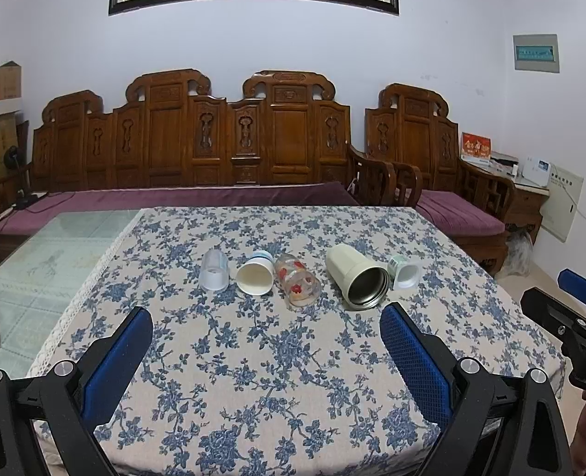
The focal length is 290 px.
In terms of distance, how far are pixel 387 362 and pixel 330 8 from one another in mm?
1776

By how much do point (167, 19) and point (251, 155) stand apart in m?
1.010

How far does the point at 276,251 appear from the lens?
27.11 inches

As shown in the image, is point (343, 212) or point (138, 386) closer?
point (138, 386)

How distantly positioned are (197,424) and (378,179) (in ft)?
3.667

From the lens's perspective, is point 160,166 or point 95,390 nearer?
point 95,390

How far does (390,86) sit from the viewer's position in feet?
4.859

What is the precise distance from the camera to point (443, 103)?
1540 mm

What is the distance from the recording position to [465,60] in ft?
4.738

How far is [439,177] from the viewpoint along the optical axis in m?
1.653

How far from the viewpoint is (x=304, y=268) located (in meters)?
0.521

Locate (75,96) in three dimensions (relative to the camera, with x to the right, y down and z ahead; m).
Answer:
(-1.360, -0.893, 1.236)

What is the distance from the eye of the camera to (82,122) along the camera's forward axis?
1299mm

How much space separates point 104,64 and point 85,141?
50.9 centimetres

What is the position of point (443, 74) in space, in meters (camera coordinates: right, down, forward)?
(1.042, -1.071, 1.485)

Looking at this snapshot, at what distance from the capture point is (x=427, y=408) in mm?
73

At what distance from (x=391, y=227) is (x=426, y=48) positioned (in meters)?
1.442

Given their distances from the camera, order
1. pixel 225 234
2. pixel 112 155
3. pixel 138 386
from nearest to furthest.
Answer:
pixel 138 386, pixel 225 234, pixel 112 155

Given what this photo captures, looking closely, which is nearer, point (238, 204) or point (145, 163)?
point (238, 204)

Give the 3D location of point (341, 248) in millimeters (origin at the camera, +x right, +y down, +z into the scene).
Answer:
(99, 22, 575)

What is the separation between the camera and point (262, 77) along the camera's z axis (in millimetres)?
1395

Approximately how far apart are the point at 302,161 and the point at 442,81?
3.751 feet

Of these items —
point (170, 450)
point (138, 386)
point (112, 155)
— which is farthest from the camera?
point (112, 155)
